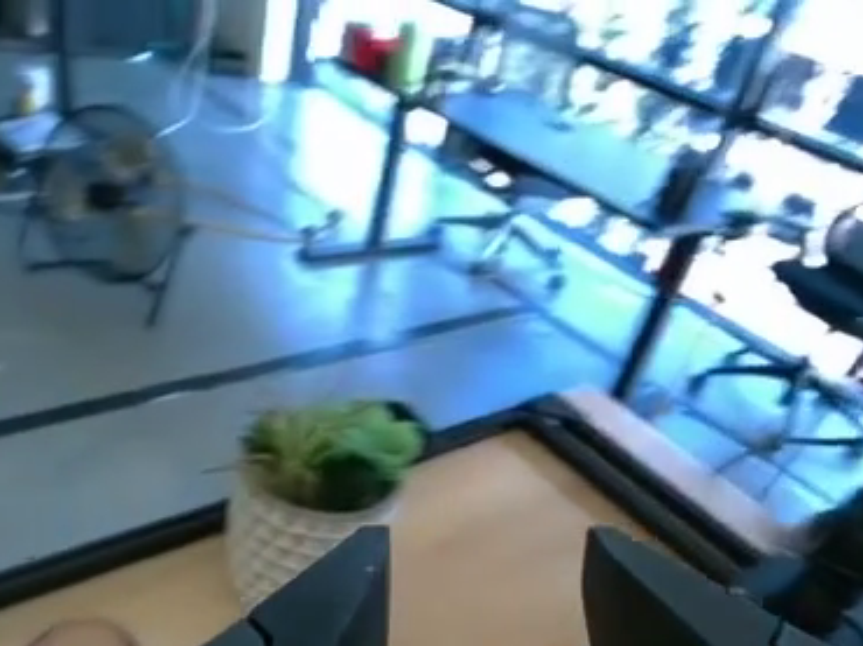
(1) Suppose a depth sensor read the fan near (x=106, y=208) as exactly as far away as the green plant near (x=327, y=453), and the reading for the green plant near (x=327, y=453) was accurate. Was the reading for the fan near (x=106, y=208) too high or too low?
Solution: too low
(2) To push the green plant near (x=327, y=453) closer to the fan near (x=106, y=208), which way in the camera image should the gripper shove it, left or right?
Solution: left
(3) If rows were numbered upward starting from the bottom edge, which of the fan near (x=106, y=208) or the green plant near (x=327, y=453) would be in a lower-numbered row?
Solution: the green plant
(4) Suppose each object is pasted where the other one was. Is the fan near (x=106, y=208) now to the right or left of the green plant near (x=327, y=453)?
Solution: right
